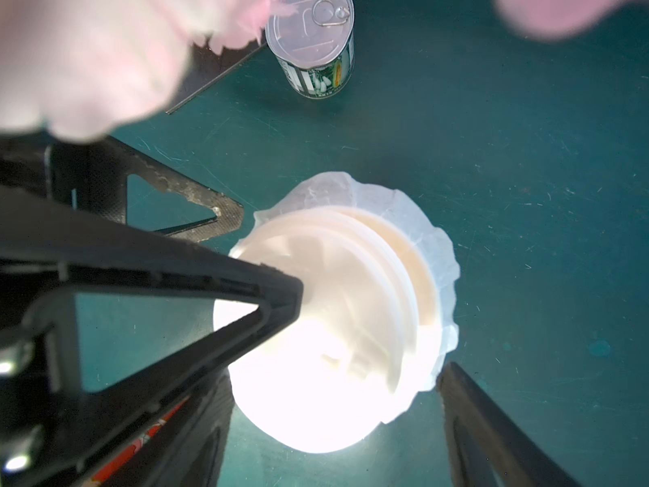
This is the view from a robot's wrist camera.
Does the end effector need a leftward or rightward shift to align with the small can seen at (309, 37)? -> left
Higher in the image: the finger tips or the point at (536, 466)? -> the finger tips
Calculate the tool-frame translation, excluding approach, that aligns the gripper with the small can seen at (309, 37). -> left by 0.7 in, then up by 4.8 in
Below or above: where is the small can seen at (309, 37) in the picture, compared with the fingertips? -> above
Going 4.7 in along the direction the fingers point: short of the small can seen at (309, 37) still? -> yes
